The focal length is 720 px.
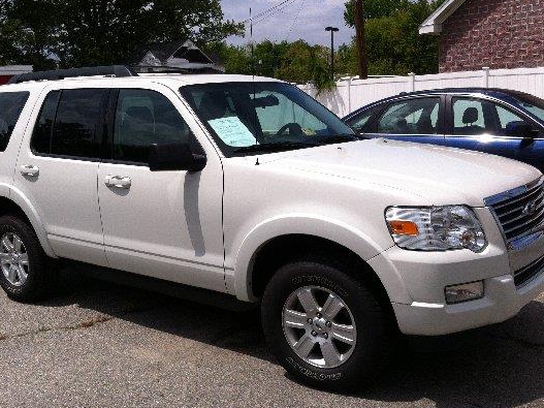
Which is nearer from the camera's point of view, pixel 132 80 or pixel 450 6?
pixel 132 80

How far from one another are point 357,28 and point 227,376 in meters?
19.8

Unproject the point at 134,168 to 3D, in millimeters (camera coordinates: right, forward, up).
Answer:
(-940, 4947, 240)

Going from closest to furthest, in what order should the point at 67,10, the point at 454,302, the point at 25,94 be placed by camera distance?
1. the point at 454,302
2. the point at 25,94
3. the point at 67,10

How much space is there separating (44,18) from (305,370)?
51.0 metres

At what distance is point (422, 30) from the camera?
22.1 metres

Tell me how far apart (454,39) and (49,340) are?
1855 centimetres

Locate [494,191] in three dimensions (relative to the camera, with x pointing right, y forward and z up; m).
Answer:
(1.22, 4.01, 0.07)

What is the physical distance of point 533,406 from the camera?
3.92 m

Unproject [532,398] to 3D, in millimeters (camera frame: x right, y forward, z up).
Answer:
(1431, 4018, -1068)

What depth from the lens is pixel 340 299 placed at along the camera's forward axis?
158 inches

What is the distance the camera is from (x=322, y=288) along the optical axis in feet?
13.3

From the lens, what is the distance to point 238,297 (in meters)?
4.52

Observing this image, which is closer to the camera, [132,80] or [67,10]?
[132,80]

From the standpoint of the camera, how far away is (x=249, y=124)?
4.86 metres

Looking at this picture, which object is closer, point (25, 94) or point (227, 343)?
point (227, 343)

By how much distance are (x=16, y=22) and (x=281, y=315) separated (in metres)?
51.3

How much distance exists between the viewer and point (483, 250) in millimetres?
3806

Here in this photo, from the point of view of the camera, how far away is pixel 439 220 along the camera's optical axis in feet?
12.3

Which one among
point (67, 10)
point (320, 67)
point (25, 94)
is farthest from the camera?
point (67, 10)

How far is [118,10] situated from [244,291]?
51.3m

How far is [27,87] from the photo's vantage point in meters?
6.05

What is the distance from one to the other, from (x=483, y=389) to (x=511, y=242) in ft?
2.87
